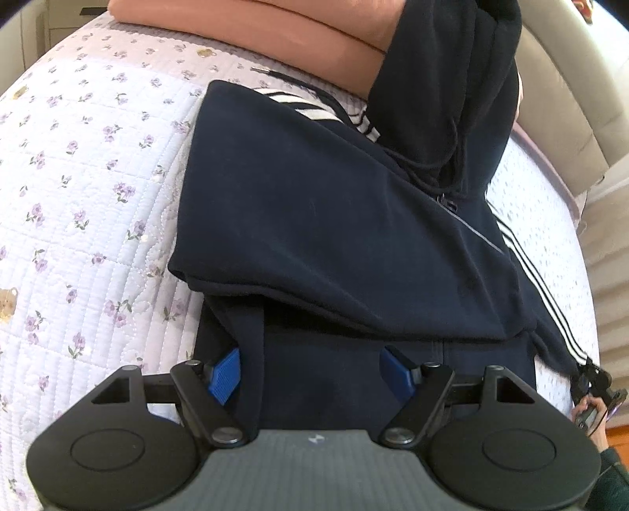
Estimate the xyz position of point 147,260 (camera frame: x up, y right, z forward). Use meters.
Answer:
(0.007, -0.108, 0.165)

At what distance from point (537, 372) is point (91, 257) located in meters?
0.599

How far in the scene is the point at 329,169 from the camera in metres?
0.247

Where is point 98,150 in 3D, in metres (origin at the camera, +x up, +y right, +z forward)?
(0.098, -0.173, 0.169)

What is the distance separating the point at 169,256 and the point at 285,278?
0.269 ft

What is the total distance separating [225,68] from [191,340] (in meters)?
0.288

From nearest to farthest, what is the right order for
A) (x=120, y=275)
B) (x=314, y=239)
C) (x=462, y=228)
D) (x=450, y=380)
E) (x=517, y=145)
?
(x=450, y=380) → (x=120, y=275) → (x=314, y=239) → (x=462, y=228) → (x=517, y=145)

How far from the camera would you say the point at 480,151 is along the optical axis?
30.4 centimetres

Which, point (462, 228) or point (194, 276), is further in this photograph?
point (462, 228)

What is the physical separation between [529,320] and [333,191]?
1.142ft

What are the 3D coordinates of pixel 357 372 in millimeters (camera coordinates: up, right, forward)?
(-74, 32, 199)

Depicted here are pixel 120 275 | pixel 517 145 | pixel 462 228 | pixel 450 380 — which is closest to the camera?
pixel 450 380

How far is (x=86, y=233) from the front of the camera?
0.494 feet

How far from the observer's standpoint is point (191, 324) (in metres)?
0.167

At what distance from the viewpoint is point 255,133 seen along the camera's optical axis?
0.724 feet

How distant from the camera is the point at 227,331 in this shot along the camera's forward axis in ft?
0.540

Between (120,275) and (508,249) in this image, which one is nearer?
(120,275)

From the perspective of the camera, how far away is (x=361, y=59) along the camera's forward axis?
0.926 ft

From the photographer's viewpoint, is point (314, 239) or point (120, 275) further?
point (314, 239)

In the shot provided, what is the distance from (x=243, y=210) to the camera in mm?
187

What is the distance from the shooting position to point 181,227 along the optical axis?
6.17 inches

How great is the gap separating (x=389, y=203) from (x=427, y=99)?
0.462 feet

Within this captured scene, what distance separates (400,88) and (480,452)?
0.340m
